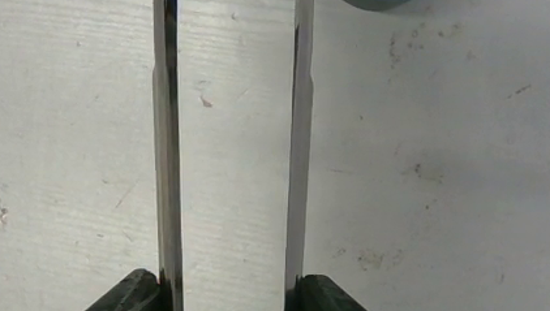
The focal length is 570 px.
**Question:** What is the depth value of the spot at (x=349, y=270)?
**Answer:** approximately 25.1cm

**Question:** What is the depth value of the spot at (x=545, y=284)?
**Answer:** approximately 24.7cm

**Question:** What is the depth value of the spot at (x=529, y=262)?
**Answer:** approximately 24.5cm

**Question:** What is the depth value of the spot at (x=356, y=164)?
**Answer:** approximately 24.2cm

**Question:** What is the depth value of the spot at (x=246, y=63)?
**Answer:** approximately 23.8cm

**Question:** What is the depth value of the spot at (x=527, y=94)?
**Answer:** approximately 23.4cm

